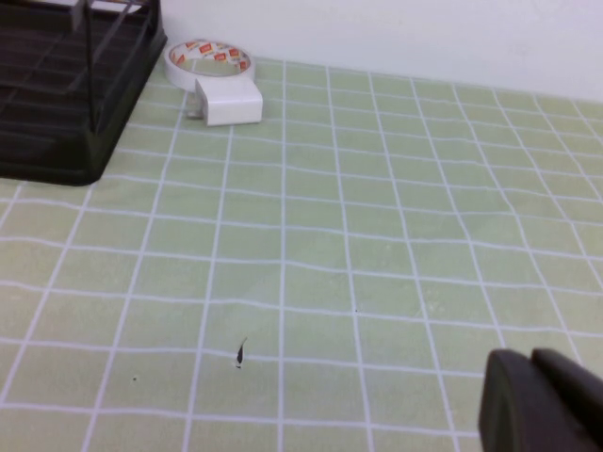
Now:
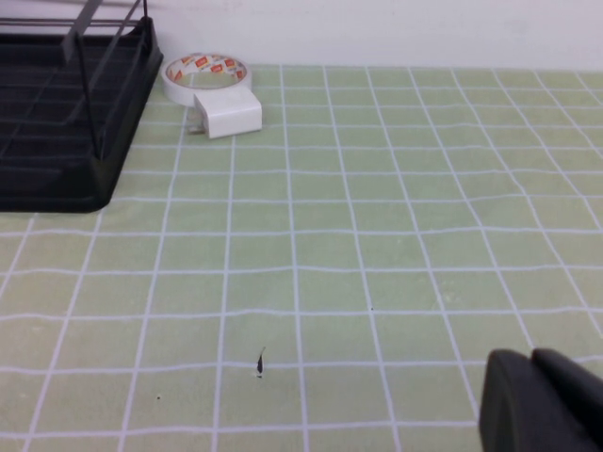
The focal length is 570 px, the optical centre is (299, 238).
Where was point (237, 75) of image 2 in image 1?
[240, 66]
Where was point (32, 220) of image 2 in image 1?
[20, 188]
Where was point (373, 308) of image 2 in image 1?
[357, 310]
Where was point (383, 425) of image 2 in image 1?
[358, 426]
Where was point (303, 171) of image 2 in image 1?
[299, 168]
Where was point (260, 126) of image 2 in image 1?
[259, 119]
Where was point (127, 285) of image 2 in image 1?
[112, 263]
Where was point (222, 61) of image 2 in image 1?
[227, 50]
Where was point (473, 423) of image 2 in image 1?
[448, 432]
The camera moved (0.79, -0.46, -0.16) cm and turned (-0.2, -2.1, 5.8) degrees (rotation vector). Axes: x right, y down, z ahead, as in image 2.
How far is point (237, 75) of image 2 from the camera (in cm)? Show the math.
Same point in image 1: (240, 66)
Lens distortion: small
Corrected for the turn = (240, 66) rotated by (0.2, 2.1, -5.8) degrees = (244, 70)
Parallax in x = 244 - 237 = 7 px, too small to triangulate
Depth ≈ 60.1 cm
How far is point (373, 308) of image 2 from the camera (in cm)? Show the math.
Same point in image 1: (357, 310)
Lens distortion: small
Corrected for the turn = (357, 310) rotated by (0.2, 2.1, -5.8) degrees = (385, 301)
Parallax in x = 385 - 373 = 12 px
Pixels from centre = 385 - 299 = 86 px
Depth = (focal length · move right - pixels from centre · move ahead) / parallax = (570 · 0.79 - 86 · (-0.16)) / 12 = (450.3 - (-13.76)) / 12 = 464.06 / 12 = 38.7 cm
